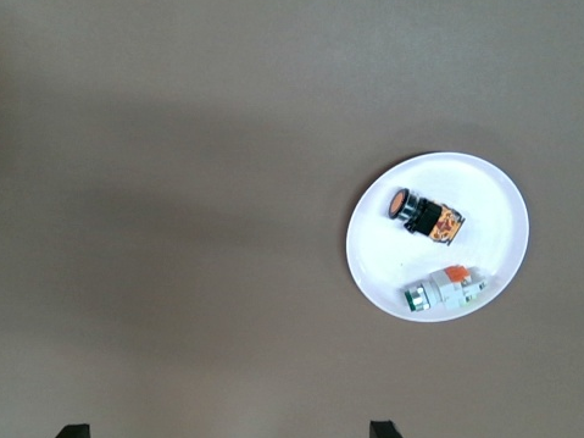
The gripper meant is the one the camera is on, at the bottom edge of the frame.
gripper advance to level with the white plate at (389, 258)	14 inches.
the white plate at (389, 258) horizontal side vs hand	Right.
